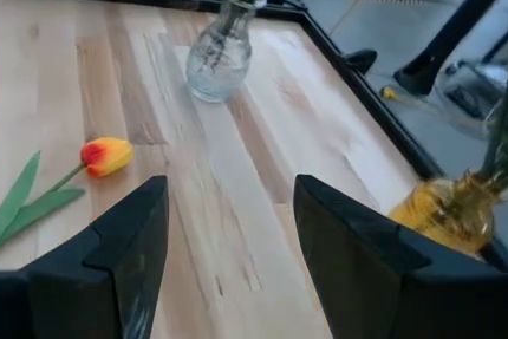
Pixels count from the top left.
<question>If the amber vase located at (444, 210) gets towed away from the middle of the image, which side goes first, right or left?</question>
<answer>right</answer>
<question>Should a rope on the amber vase be pulled leftwards to centre it in the frame?</question>
<answer>yes</answer>
